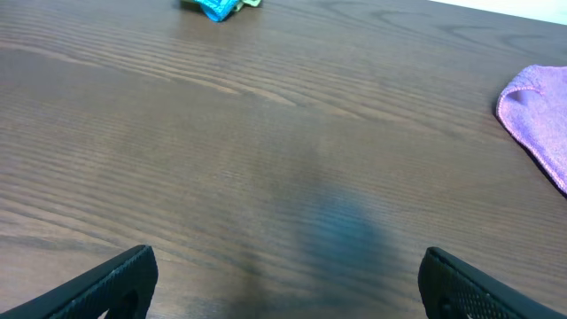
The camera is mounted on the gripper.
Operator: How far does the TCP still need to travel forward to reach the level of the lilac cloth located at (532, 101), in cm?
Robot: Approx. 27.8 cm.
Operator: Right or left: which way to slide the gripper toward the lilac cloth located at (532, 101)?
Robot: right
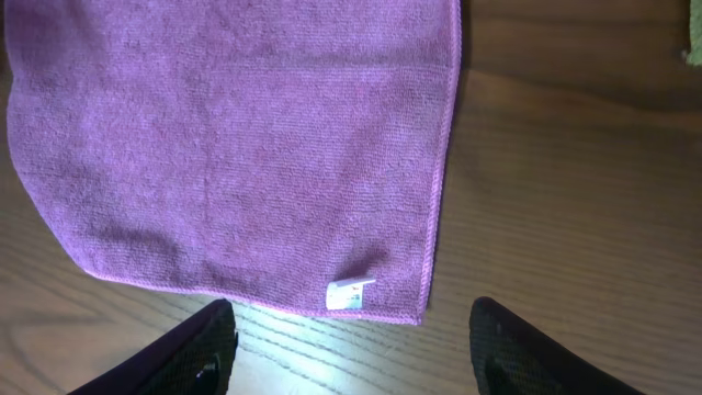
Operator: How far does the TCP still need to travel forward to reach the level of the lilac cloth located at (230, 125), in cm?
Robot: Approx. 13.5 cm.
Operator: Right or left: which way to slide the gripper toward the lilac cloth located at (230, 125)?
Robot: left
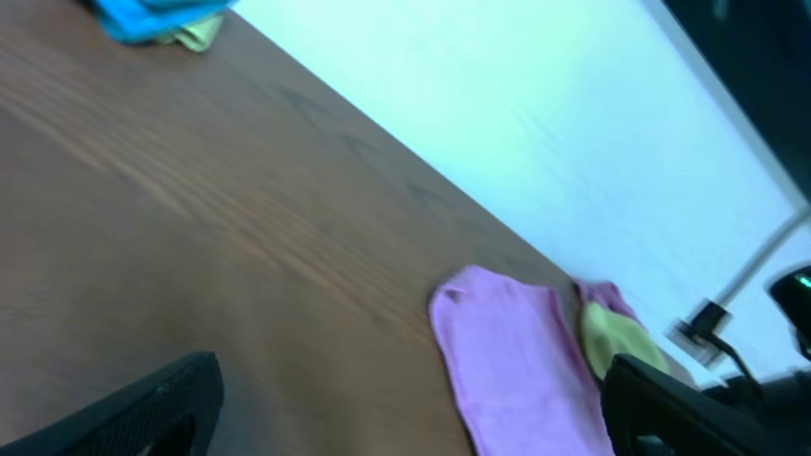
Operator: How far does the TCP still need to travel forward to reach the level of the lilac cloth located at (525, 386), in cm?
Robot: Approx. 26.4 cm.
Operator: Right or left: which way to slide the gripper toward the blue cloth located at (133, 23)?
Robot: left
